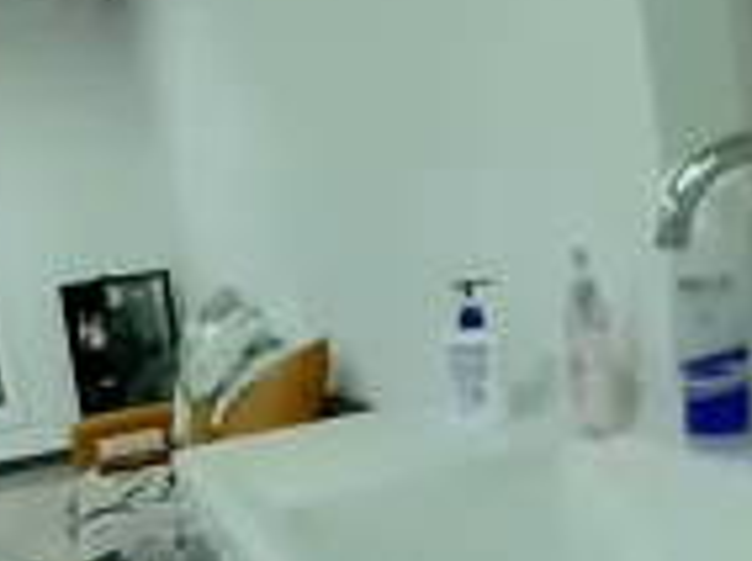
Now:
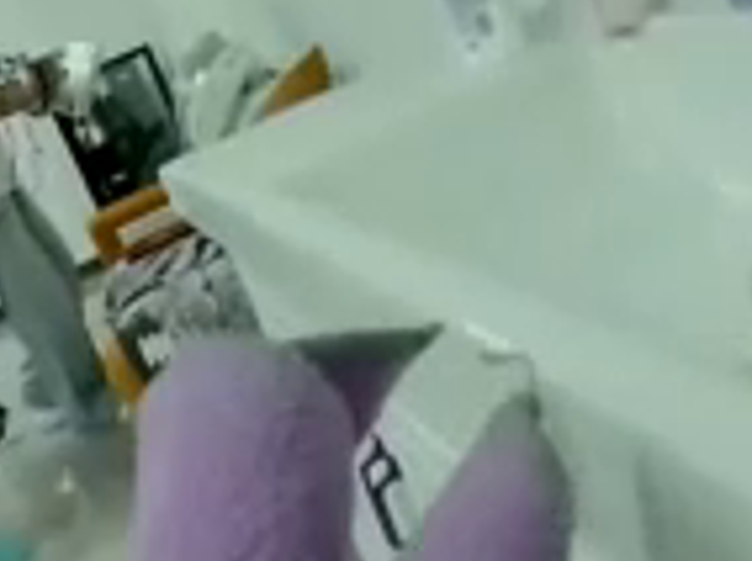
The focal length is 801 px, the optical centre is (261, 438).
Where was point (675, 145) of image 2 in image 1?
[617, 546]
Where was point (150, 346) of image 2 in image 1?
out of view
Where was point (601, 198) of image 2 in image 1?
out of view
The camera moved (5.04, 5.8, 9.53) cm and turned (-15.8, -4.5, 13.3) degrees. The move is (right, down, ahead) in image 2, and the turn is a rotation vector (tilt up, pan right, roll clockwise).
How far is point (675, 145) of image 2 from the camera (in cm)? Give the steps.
In image 1: (617, 546)
Lens distortion: too large to triangulate
Estimated depth ≈ 58.1 cm
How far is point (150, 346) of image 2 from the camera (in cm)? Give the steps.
In image 1: out of view, so can't triangulate
Estimated depth ≈ 120.4 cm
